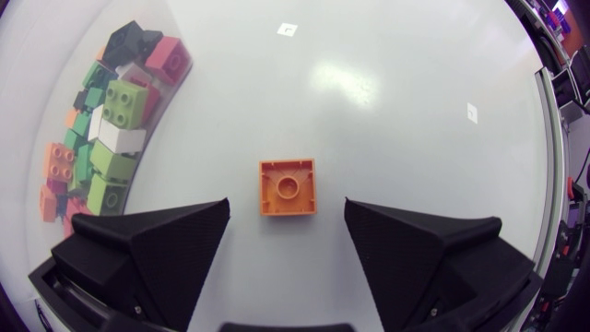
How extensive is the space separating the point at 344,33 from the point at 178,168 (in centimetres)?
18.2

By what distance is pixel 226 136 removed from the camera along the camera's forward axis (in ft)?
0.489

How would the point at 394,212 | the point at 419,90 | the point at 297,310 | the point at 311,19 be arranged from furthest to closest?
the point at 311,19, the point at 419,90, the point at 297,310, the point at 394,212

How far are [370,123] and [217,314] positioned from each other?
189 mm

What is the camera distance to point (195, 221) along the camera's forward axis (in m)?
0.073

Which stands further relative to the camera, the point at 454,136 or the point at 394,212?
the point at 454,136

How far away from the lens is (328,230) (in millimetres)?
130

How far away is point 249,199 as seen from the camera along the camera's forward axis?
0.452ft

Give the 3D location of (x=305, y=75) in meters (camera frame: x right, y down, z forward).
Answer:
(0.015, -0.059, 0.156)

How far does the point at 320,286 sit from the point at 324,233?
0.129ft

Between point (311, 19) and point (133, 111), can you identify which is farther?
point (311, 19)

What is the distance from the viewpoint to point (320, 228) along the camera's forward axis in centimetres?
13.1

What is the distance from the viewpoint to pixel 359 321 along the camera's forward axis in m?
0.111

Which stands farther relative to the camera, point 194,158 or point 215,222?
point 194,158

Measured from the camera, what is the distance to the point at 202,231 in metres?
0.078

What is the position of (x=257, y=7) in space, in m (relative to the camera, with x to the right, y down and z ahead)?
(-0.030, -0.148, 0.179)

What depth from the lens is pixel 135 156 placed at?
13.9 centimetres

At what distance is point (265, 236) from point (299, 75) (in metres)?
0.122

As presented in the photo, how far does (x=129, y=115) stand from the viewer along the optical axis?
11.7 cm

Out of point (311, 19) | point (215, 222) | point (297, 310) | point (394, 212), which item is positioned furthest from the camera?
point (311, 19)

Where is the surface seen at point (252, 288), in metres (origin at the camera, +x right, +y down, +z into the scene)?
(-0.024, 0.097, 0.123)

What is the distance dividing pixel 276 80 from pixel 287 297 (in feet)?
0.530

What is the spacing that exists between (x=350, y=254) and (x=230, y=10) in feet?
0.817
